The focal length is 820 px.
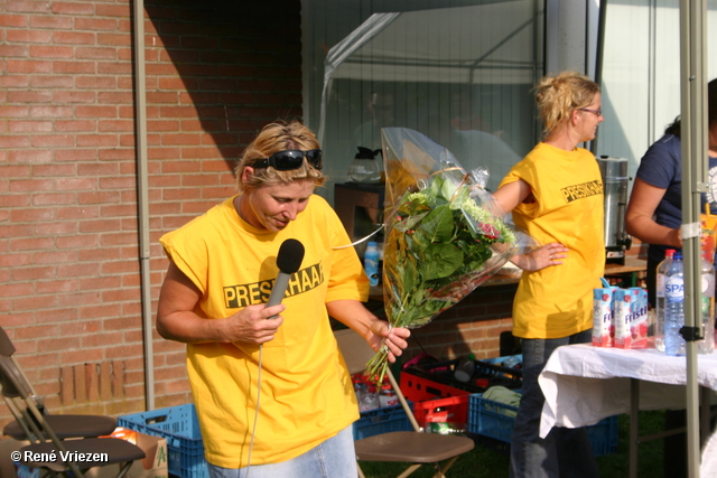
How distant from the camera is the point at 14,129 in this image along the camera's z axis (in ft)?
16.4

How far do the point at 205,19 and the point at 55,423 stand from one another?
2.83 meters

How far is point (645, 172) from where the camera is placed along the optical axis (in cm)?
377

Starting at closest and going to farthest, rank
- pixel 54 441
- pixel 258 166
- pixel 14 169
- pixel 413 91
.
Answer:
pixel 258 166 < pixel 54 441 < pixel 14 169 < pixel 413 91

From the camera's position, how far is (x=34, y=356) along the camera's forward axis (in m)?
5.11

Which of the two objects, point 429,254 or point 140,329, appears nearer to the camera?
point 429,254

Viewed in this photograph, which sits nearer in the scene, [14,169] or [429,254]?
[429,254]

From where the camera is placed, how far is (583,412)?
3396 millimetres

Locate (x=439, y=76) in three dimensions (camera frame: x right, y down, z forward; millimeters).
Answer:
(648, -1297, 6520)

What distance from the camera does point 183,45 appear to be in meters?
5.46

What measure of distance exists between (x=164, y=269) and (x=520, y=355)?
266cm

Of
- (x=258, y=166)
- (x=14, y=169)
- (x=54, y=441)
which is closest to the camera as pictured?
(x=258, y=166)

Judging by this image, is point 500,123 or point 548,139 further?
point 500,123

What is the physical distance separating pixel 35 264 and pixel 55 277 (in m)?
0.14

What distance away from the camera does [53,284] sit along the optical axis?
514 cm

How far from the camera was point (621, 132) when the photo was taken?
7.01 m

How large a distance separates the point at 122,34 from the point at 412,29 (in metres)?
2.26

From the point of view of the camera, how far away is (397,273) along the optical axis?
8.74 ft

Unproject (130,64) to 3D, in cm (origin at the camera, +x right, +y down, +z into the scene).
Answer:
(-147, -113, 528)

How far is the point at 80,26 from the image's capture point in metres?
5.14

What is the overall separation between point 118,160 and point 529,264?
292cm

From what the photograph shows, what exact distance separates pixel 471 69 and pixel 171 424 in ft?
12.1

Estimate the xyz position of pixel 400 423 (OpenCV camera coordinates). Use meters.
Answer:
(0.26, 1.14, 5.04)
